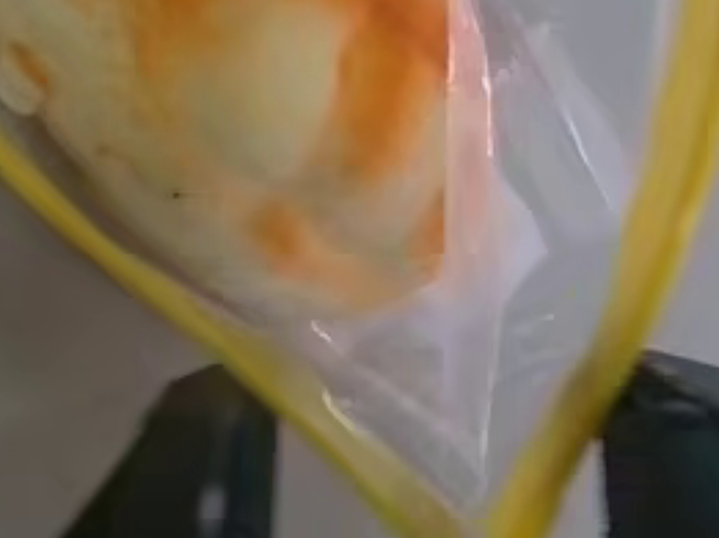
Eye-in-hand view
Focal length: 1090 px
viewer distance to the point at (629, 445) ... 0.084 meters
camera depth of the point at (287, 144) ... 0.103 meters
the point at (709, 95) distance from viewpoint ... 0.096 meters
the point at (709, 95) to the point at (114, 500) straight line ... 0.061 meters
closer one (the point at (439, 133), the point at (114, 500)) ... The point at (114, 500)
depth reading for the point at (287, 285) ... 0.114 meters
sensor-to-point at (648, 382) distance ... 0.086 meters
